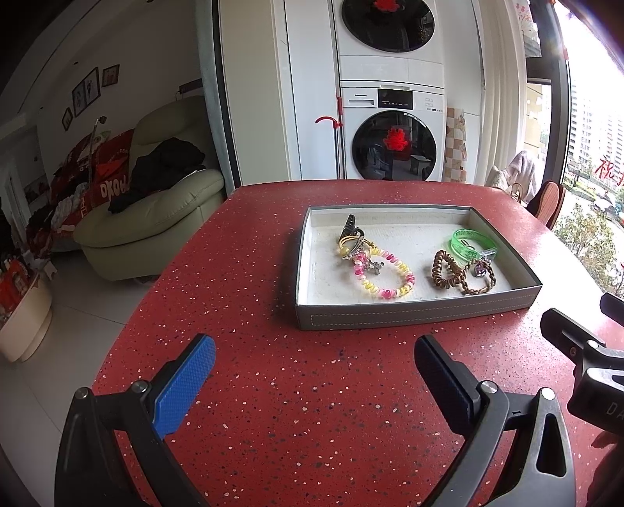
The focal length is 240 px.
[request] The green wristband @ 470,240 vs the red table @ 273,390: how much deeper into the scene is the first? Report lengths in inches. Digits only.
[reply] 6
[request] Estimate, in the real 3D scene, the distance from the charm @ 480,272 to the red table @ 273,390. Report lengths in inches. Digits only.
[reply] 11
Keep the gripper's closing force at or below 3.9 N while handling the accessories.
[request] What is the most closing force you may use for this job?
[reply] 3.9 N
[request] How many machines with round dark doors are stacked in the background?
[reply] There are two.
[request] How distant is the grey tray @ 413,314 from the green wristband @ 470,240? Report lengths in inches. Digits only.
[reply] 8
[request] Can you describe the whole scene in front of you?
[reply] A speckled red table holds a shallow grey tray with a white inside, containing a beaded bracelet, green bands and brown coiled bands. Behind it are two stacked white machines with round dark doors, and a pale armchair with dark clothing on it stands to the left. A bright window on the right looks out on tall buildings and trees.
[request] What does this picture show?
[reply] A shallow tray of bracelets and other small accessories sits on a speckled red table in a home, with gripper jaws in the foreground.
